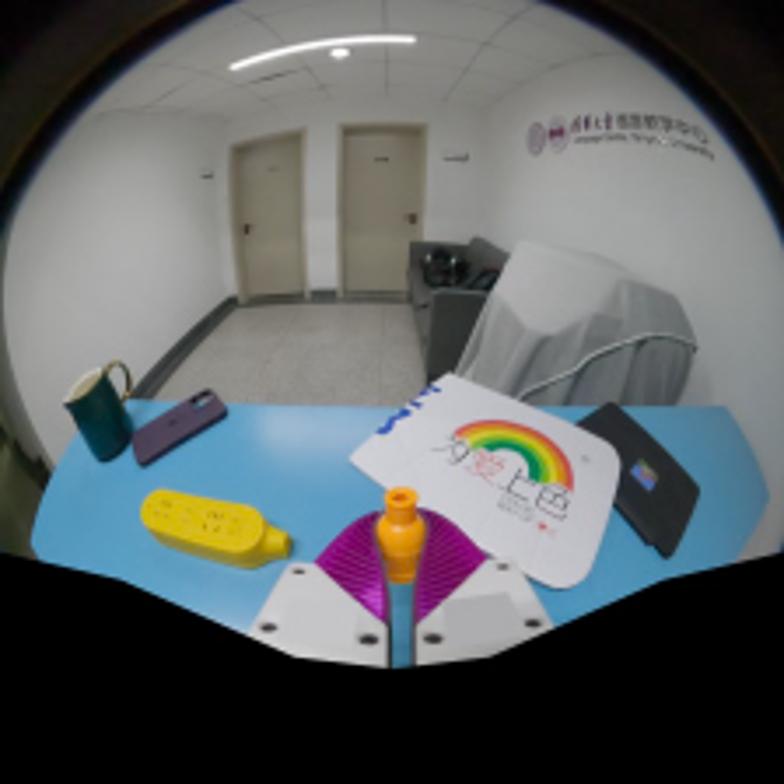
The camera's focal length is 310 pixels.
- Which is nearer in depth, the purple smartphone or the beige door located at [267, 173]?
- the purple smartphone
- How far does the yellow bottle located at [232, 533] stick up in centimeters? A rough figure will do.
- 3cm
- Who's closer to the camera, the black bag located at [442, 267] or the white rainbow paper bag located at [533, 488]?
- the white rainbow paper bag
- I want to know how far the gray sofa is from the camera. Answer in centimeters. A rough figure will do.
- 157cm
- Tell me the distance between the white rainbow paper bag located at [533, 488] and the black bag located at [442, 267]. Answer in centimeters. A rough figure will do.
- 234cm
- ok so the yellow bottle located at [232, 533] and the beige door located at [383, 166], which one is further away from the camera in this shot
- the beige door
